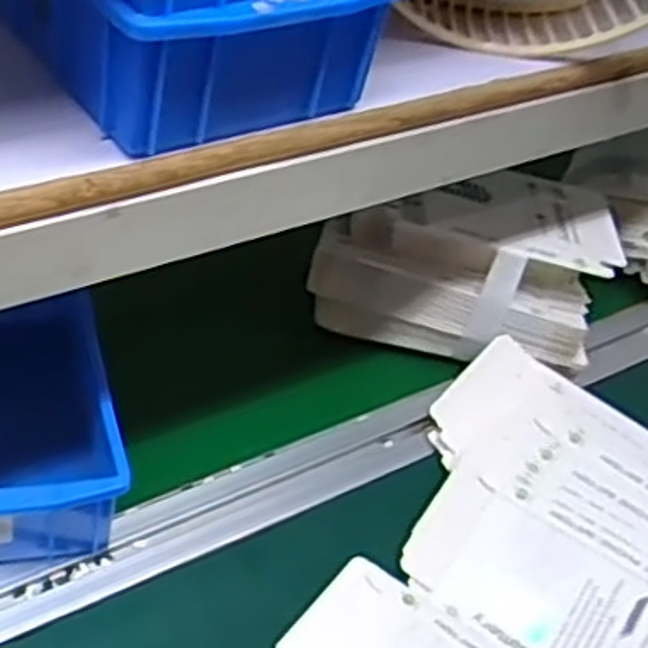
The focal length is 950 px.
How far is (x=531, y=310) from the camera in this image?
2.085ft

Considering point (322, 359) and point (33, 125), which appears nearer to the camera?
point (33, 125)

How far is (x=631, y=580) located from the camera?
524 mm

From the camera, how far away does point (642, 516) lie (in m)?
0.55

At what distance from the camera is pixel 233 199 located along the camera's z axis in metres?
0.41

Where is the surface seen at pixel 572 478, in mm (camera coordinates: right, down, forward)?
(129, 81, 557)

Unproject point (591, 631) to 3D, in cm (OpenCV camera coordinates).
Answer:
(12.6, 14.8, 51.3)

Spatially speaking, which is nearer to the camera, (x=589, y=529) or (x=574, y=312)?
(x=589, y=529)

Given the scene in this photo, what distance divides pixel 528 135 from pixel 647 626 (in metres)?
0.25

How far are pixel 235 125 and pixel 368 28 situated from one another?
70 millimetres

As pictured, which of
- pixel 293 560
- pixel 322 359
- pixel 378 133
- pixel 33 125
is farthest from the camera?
pixel 322 359

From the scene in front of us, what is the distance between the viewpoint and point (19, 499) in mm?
431

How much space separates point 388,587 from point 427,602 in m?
0.02

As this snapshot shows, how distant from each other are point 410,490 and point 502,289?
0.15 meters

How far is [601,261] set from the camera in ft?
2.08

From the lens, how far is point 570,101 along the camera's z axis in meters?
0.54

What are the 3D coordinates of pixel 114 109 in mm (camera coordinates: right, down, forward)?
(-82, -85, 362)

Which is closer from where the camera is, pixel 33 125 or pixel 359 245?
pixel 33 125

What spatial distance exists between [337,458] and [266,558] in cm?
10.3

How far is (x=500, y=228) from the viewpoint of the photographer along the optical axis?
0.63m

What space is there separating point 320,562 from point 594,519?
0.14 metres

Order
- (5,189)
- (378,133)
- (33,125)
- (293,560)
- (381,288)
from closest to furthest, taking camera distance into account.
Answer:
(5,189) < (33,125) < (378,133) < (293,560) < (381,288)

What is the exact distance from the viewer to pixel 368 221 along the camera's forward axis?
0.64 metres
